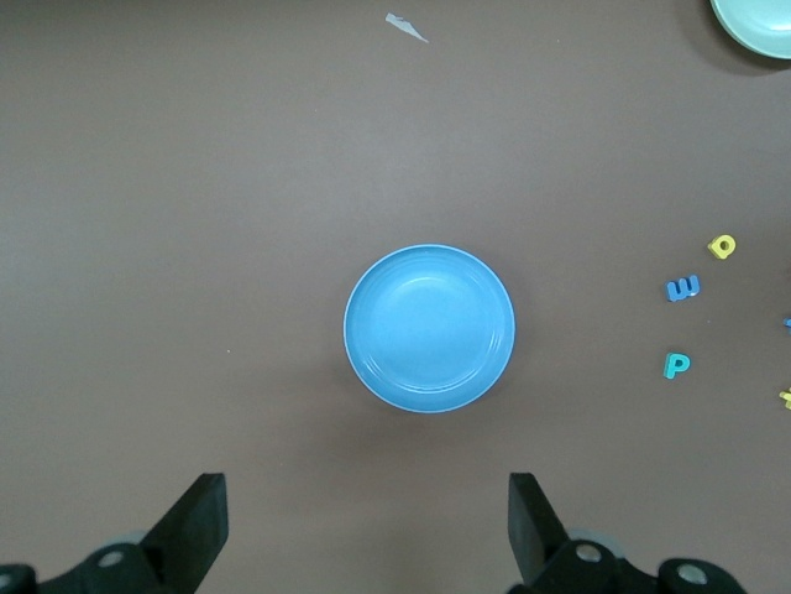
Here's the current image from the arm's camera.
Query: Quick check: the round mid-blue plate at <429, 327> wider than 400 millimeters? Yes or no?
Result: No.
